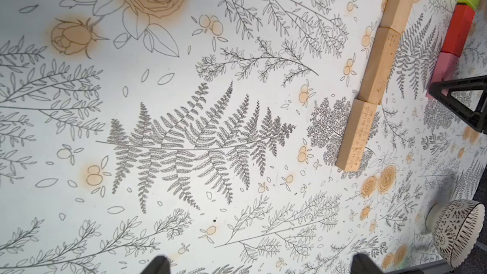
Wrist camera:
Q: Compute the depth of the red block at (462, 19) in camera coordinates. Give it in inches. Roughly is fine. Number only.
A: 14
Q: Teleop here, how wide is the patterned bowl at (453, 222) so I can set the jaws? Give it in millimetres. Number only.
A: 99
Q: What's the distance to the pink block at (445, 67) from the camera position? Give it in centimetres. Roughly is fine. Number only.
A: 37
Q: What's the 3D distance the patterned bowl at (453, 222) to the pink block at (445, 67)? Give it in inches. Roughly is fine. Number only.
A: 10
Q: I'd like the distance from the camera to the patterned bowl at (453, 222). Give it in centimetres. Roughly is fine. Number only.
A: 44
